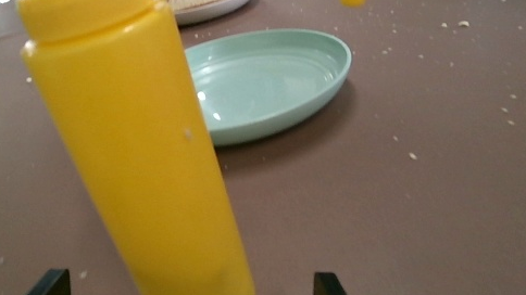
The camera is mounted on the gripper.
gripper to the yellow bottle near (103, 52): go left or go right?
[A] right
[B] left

B

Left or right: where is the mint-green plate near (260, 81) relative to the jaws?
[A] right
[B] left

A

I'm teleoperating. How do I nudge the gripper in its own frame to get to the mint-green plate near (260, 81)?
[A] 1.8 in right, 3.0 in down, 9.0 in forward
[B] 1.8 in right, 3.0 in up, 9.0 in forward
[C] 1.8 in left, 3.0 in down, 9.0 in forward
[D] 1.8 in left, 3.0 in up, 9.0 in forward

B

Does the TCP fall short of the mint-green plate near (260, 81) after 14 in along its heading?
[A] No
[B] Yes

A

